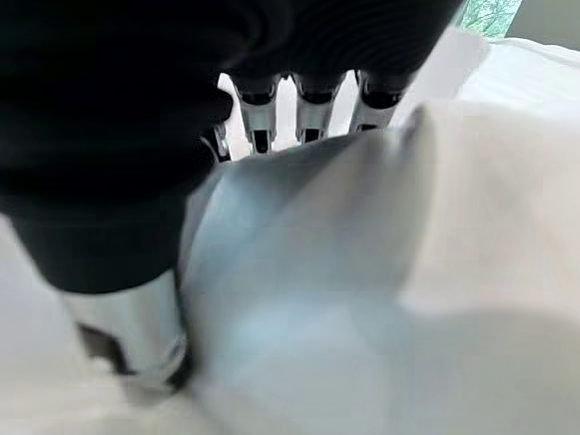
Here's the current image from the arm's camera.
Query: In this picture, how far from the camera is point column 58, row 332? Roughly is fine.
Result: About 15 centimeters.
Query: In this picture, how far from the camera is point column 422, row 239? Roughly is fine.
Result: About 12 centimeters.
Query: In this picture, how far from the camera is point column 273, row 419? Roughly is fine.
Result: About 9 centimeters.
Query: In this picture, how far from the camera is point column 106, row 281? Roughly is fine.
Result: About 8 centimeters.
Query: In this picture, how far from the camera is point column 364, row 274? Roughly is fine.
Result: About 12 centimeters.
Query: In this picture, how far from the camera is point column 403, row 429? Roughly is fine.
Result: About 9 centimeters.
